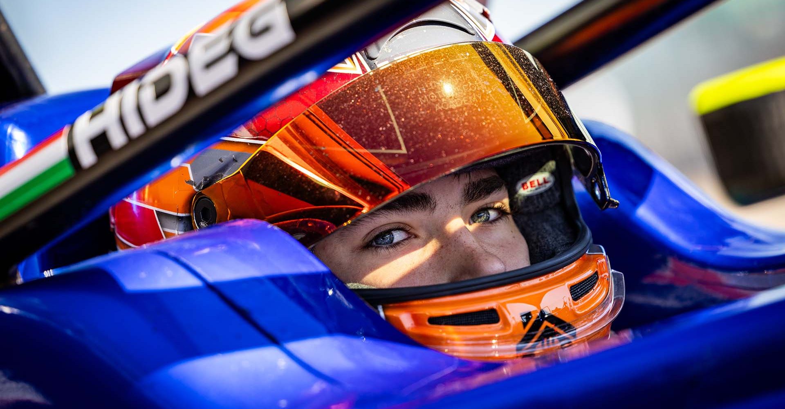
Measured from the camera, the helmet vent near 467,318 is 49.4 centimetres away.
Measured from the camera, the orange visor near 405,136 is 49.7 centimetres away.
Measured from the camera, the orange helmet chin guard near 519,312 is 49.5 centimetres away.
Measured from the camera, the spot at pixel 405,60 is 52.7 centimetres away.
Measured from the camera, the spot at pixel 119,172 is 39.0 centimetres away.
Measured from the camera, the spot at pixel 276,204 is 51.2 centimetres away.
